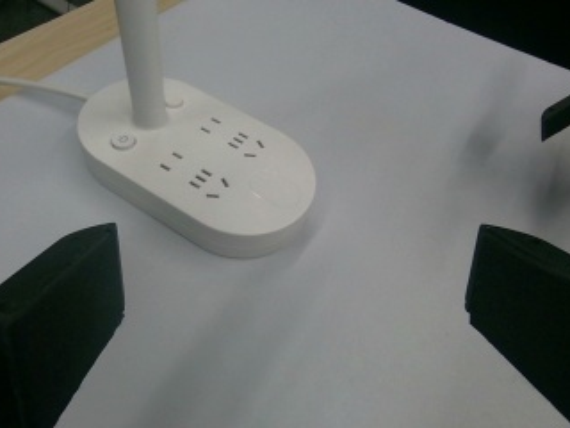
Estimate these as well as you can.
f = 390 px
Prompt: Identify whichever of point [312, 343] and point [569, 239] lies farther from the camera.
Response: Point [569, 239]

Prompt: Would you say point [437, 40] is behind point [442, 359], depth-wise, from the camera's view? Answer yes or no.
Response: Yes

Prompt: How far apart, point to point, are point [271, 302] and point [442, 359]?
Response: About 11.1 centimeters

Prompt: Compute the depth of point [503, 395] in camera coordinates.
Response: About 23.9 centimeters

